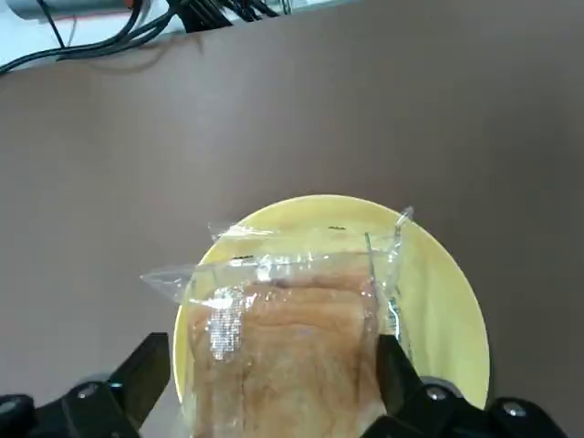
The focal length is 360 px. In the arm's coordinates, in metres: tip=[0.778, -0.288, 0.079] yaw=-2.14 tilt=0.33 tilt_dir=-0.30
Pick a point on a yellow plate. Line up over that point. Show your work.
Yellow plate: at (441, 312)
Where the gripper would land: (274, 338)
Offset right in the picture ≈ 0.091 m
Offset up in the picture ≈ 0.008 m
Picture right, in the arm's axes = (cos(yaw), sin(yaw)) = (cos(-2.14), sin(-2.14)) = (-0.539, -0.842)
Picture up, in the arm's axes = (-sin(yaw), cos(yaw)) = (0.842, -0.539)
Move = offset right · picture right + offset up · picture up = 0.091 · (-0.539, -0.842) + 0.008 · (0.842, -0.539) = (-0.042, -0.081) m
New position = tip + move = (0.778, -0.288) + (-0.042, -0.081) = (0.736, -0.369) m
Distance to move = √((-0.042)² + (-0.081)²) = 0.091 m
Lined up before the move (within 0.02 m)? 0.091 ≥ 0.02, so no
